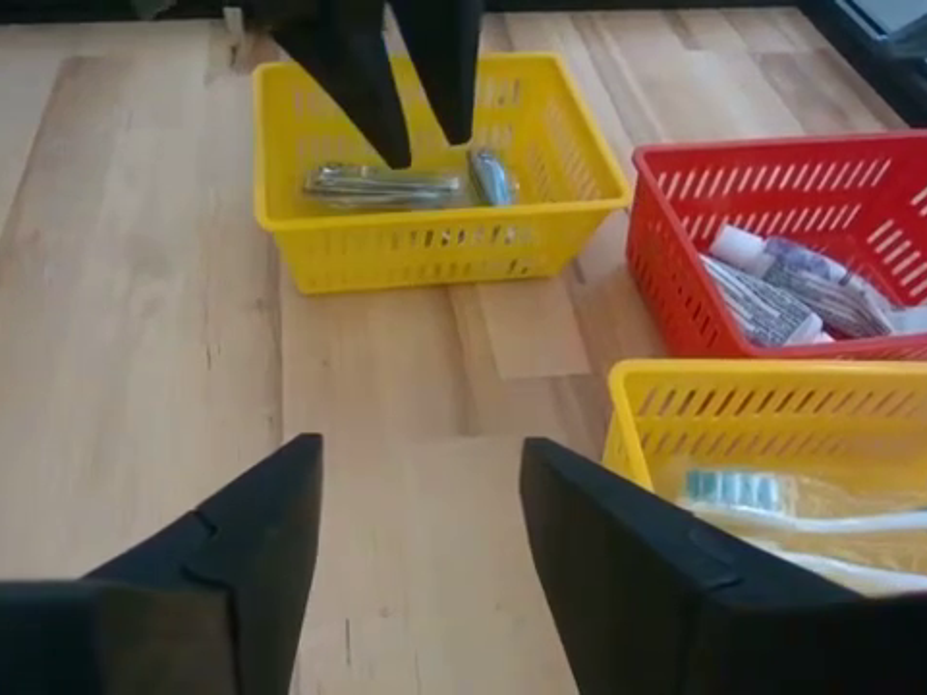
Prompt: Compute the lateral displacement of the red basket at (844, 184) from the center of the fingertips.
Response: right 22 centimetres

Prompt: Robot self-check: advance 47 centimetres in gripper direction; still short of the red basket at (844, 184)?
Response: no

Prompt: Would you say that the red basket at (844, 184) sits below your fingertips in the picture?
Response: no

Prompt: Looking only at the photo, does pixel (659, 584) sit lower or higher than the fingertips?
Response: lower

